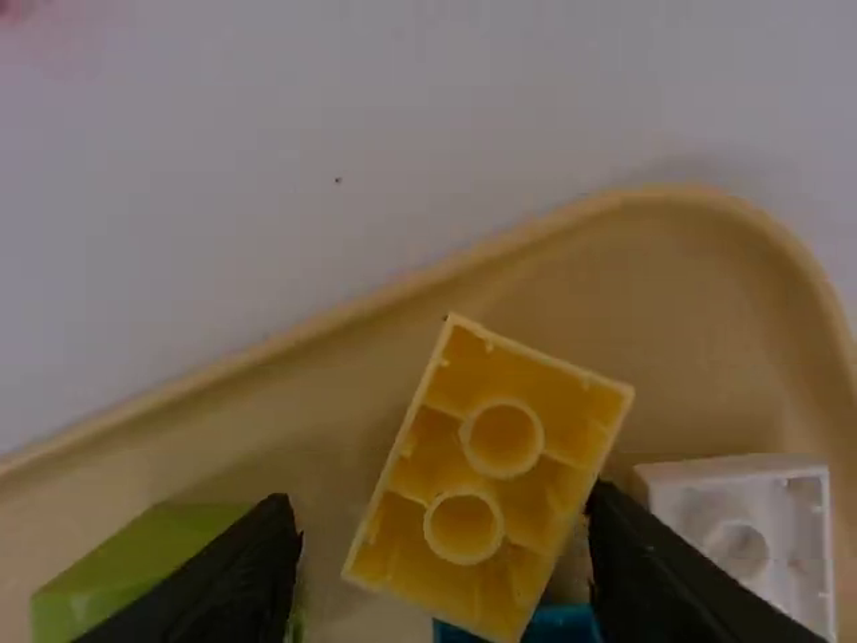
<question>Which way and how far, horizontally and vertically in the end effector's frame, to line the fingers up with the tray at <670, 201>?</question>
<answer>You'd move 44 mm to the right and 50 mm up.</answer>
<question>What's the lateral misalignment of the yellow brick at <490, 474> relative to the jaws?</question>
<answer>That's 7 mm to the right.</answer>
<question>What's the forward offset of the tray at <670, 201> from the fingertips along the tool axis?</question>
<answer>31 mm in the pointing direction.</answer>
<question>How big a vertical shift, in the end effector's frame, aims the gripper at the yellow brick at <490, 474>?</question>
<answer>Approximately 19 mm up.</answer>
